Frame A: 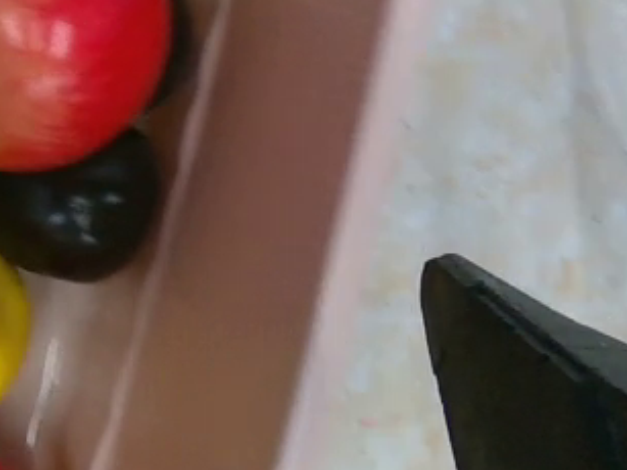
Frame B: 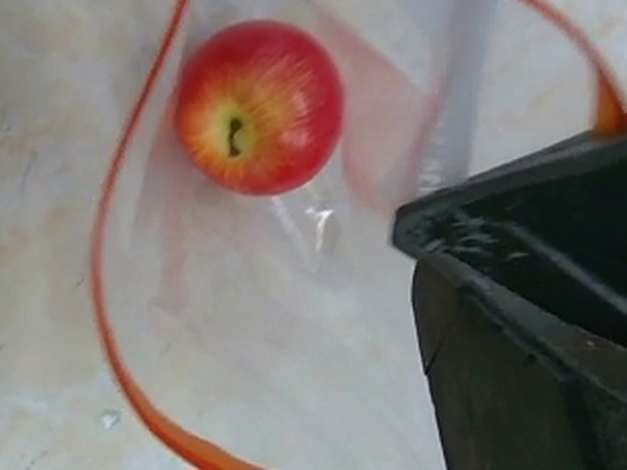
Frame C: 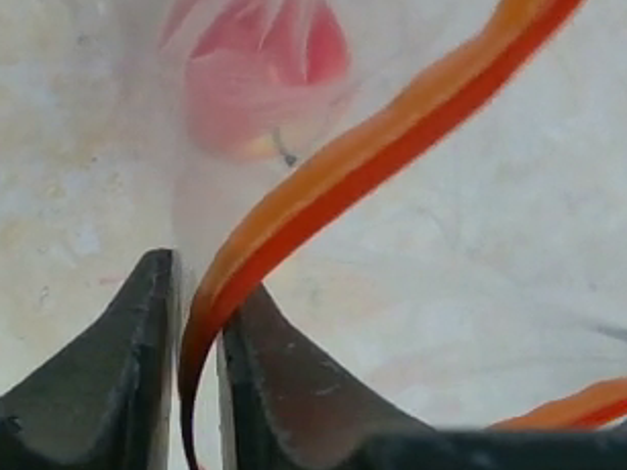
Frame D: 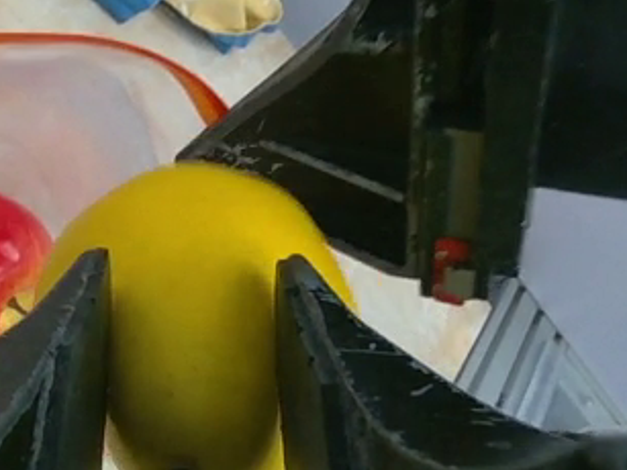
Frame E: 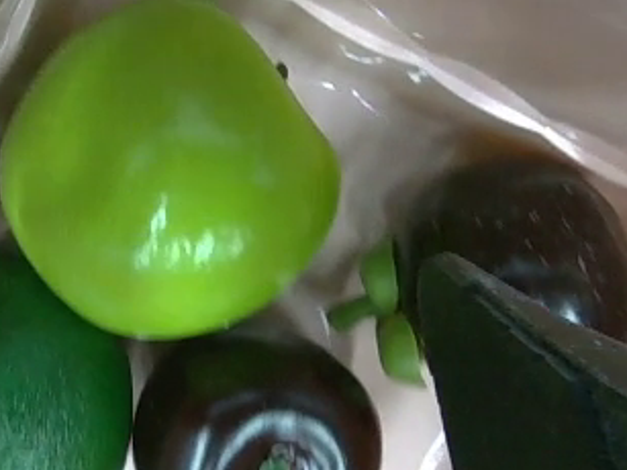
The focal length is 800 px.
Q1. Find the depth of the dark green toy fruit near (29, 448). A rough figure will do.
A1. ~18 centimetres

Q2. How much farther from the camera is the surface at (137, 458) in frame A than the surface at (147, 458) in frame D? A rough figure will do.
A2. 13 centimetres

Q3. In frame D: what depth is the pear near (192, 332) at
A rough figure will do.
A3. ~14 centimetres

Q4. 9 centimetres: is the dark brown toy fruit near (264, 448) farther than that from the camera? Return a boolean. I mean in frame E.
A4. True

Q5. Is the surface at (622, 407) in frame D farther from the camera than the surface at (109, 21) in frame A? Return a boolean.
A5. True

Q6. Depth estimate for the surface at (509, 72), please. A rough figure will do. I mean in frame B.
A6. ~51 centimetres

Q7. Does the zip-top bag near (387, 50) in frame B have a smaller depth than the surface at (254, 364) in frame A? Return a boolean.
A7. False

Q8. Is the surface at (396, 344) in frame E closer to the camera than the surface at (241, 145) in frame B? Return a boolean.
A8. True

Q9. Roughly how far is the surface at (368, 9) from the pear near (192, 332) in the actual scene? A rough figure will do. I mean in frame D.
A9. ~8 centimetres

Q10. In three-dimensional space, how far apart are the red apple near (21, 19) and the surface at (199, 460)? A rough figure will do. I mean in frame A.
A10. ~13 centimetres

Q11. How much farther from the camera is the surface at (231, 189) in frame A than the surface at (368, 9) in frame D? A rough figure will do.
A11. 8 centimetres

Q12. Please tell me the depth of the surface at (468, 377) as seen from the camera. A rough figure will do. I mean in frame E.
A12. ~13 centimetres

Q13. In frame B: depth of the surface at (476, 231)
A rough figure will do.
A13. ~20 centimetres

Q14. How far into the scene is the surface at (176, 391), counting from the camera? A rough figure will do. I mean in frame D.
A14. ~13 centimetres

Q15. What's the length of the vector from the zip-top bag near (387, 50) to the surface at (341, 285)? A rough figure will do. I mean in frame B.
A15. ~14 centimetres

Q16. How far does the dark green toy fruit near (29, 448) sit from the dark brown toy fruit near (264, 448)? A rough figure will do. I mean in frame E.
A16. ~5 centimetres

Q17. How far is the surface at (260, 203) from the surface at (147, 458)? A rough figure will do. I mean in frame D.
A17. ~5 centimetres

